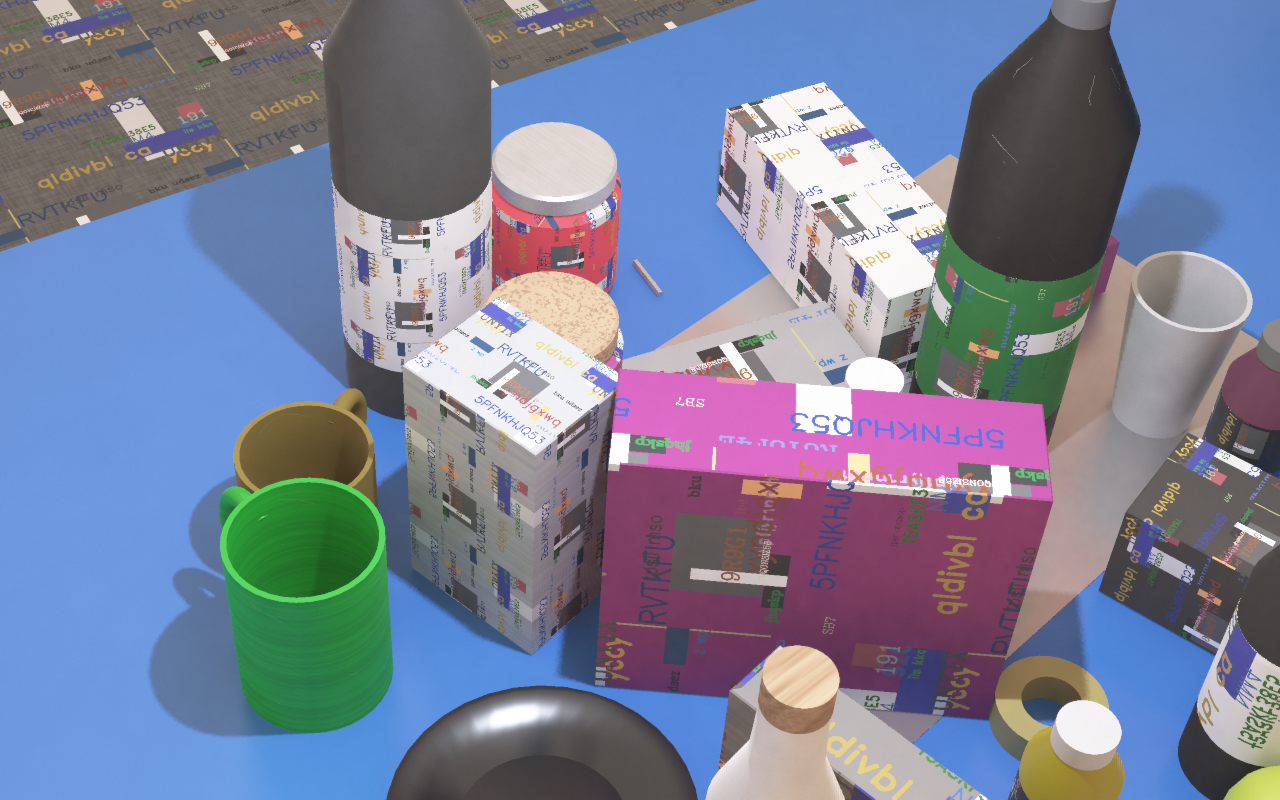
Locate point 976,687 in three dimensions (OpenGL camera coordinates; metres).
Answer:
(0.174, -0.148, -1.015)

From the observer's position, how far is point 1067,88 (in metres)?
0.98

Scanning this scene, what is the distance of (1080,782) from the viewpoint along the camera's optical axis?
2.979 feet

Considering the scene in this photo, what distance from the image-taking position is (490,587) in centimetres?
103.7

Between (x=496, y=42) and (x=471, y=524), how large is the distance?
5.040 ft

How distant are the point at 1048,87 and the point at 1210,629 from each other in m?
0.31

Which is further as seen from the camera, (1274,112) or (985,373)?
(1274,112)

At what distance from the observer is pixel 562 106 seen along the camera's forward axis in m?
1.39

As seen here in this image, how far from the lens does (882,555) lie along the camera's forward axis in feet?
3.10

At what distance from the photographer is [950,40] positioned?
1.47 metres

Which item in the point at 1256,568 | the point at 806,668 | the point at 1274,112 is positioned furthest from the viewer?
the point at 1274,112

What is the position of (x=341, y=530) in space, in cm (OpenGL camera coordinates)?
(-15.3, -6.7, -100.7)

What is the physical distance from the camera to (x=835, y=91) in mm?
1414

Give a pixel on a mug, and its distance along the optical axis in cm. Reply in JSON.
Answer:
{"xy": [314, 638], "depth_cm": 95.2}

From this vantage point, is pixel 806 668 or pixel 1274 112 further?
pixel 1274 112

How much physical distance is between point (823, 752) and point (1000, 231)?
355mm

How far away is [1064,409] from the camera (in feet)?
3.93

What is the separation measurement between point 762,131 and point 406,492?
32.9 cm
